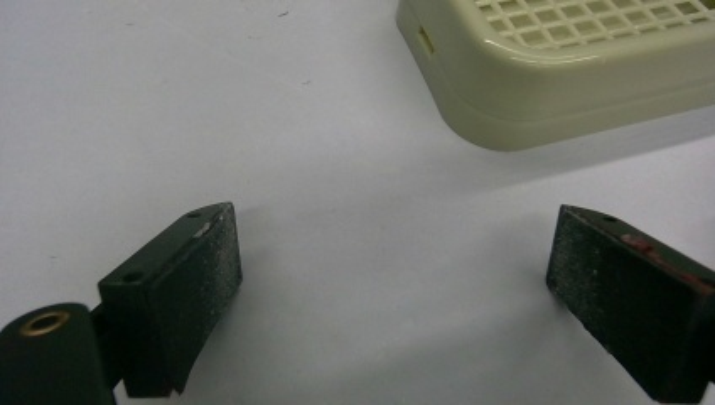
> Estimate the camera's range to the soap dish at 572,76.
9.6 centimetres.
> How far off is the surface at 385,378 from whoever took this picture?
8.8 centimetres.
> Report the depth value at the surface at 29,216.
10.8 centimetres.
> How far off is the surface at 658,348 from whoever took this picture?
6.1 centimetres.
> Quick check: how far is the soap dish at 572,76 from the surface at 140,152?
13.1 centimetres.
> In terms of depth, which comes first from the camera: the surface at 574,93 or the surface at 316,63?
The surface at 574,93.
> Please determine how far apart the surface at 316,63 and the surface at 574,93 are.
8.7 centimetres.
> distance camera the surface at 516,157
11.7 centimetres.
